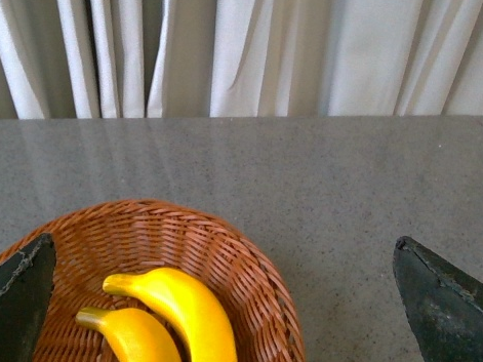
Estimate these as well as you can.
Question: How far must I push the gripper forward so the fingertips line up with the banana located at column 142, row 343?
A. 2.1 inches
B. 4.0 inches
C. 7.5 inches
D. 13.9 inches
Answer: B. 4.0 inches

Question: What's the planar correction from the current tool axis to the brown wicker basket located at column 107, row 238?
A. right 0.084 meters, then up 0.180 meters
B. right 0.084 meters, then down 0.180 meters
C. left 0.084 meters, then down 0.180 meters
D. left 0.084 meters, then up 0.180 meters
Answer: C. left 0.084 meters, then down 0.180 meters

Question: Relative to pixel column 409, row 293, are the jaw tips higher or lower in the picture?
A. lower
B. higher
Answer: B. higher

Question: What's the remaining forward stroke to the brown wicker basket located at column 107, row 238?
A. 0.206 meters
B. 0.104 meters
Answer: A. 0.206 meters

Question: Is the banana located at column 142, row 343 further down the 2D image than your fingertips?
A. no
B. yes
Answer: B. yes

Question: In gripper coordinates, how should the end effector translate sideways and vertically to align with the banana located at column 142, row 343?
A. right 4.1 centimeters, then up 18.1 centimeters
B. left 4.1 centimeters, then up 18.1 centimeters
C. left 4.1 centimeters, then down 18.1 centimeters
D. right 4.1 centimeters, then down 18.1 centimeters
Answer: C. left 4.1 centimeters, then down 18.1 centimeters

